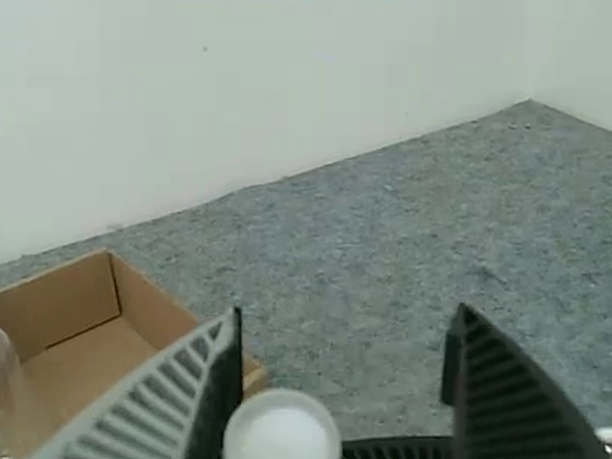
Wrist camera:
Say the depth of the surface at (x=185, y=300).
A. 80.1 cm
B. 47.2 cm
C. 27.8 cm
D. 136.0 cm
B
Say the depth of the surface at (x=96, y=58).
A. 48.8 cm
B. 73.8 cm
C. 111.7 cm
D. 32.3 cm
A
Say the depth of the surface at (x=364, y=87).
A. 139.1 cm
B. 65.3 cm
B
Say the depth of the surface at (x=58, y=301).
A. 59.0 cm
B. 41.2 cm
B
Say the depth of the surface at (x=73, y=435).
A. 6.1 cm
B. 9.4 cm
B
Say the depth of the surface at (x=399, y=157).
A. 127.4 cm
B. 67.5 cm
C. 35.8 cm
B
